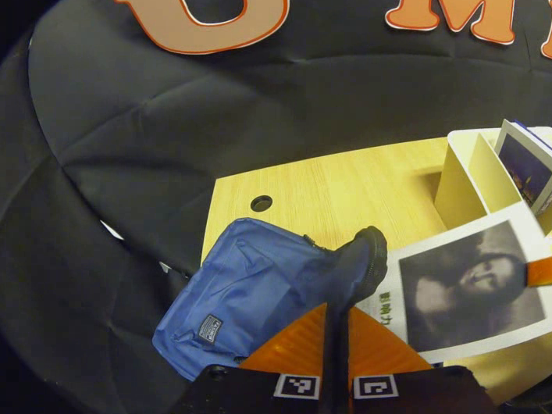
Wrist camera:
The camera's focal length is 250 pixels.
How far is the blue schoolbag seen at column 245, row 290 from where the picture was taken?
Around 37.1 cm.
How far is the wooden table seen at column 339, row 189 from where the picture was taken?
Around 61.4 cm.
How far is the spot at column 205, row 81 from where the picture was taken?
Around 45.6 cm.
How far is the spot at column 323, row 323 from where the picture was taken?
Around 11.5 cm.
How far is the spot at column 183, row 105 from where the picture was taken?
Around 49.6 cm.
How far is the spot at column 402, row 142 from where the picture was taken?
Around 67.0 cm.
